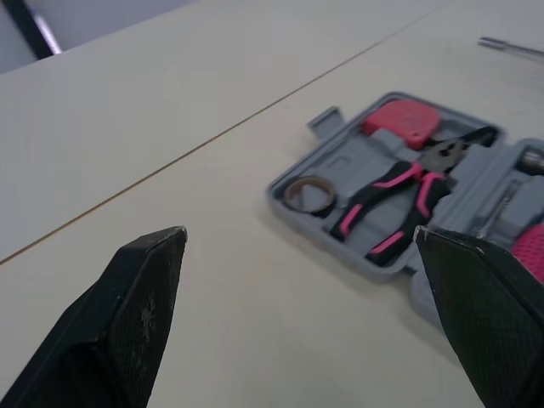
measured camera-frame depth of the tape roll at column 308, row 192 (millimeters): 275
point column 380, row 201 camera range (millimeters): 263
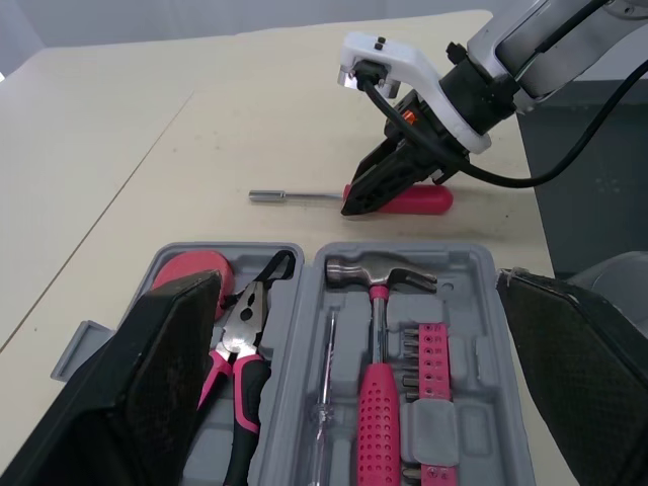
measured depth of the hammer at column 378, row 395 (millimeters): 212
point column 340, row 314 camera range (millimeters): 251
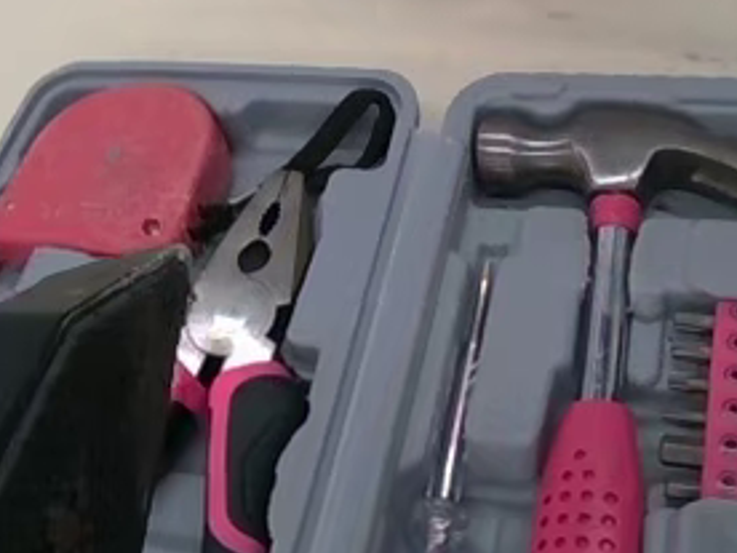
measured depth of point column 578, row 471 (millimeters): 210
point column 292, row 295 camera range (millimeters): 253
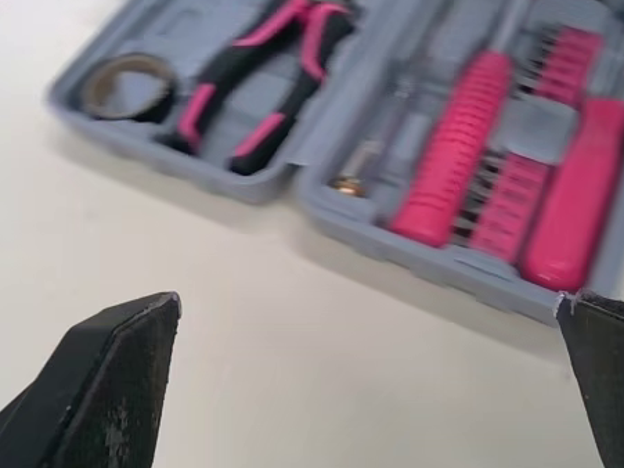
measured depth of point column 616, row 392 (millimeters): 81
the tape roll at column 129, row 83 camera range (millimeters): 259
